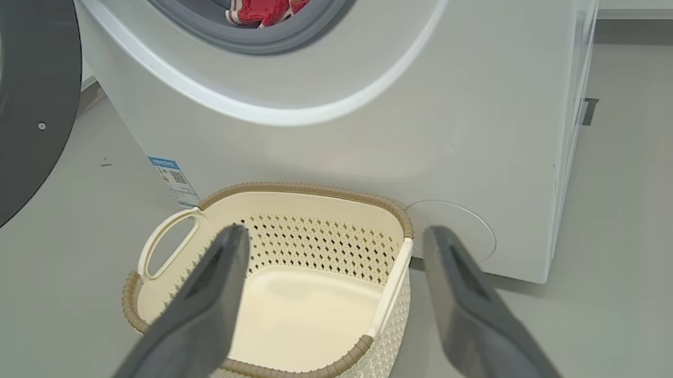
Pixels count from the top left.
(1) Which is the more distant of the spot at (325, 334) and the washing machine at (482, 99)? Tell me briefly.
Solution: The spot at (325, 334) is the more distant one.
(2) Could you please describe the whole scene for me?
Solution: A white front-loading washing machine stands with its door open, and something red and white is visible inside the drum. In front of it is an empty cream basket with a brown-trimmed rim and perforated sides. Two dark gripper fingers reach into view from the bottom of the picture.
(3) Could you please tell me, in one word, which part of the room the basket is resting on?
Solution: Floor
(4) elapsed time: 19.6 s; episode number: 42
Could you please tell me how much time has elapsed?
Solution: 19.6 seconds
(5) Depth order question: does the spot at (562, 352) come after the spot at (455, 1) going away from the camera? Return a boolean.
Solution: True
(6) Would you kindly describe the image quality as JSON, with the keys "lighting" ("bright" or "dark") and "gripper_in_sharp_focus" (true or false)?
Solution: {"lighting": "bright", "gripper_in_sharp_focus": false}
